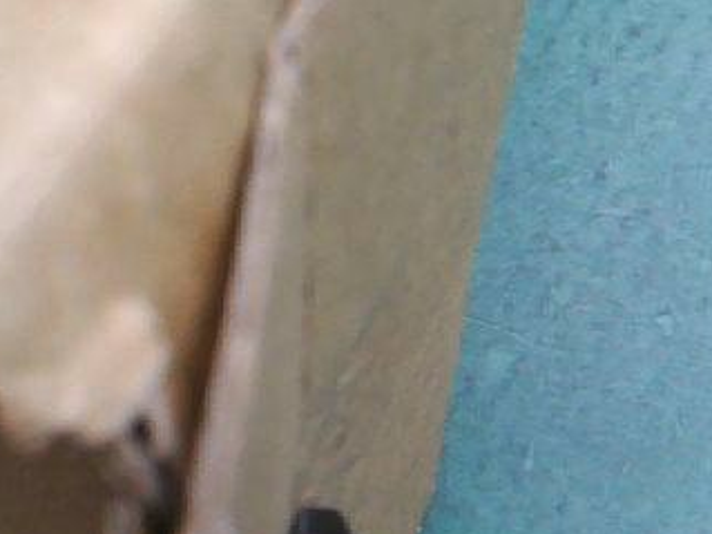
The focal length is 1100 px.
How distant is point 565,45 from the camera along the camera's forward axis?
0.28m

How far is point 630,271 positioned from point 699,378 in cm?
2.8

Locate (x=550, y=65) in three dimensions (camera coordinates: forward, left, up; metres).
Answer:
(0.279, -0.047, 0.049)

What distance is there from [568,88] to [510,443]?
89 mm

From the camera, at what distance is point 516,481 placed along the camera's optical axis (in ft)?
0.79

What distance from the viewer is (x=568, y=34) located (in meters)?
0.28

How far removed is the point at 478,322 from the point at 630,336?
32 millimetres

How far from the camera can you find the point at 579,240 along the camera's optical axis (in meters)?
0.26

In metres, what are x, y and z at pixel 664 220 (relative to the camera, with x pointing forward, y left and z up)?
(0.261, -0.069, 0.010)

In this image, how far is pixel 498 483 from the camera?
0.789ft

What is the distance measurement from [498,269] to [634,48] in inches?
2.59

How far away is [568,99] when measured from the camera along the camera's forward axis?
0.903 ft

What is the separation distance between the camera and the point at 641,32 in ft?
0.92

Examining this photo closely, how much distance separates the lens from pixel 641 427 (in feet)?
0.80

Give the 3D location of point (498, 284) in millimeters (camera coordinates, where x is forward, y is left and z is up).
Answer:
(259, -32, -4)

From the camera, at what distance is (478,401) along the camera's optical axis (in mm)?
248
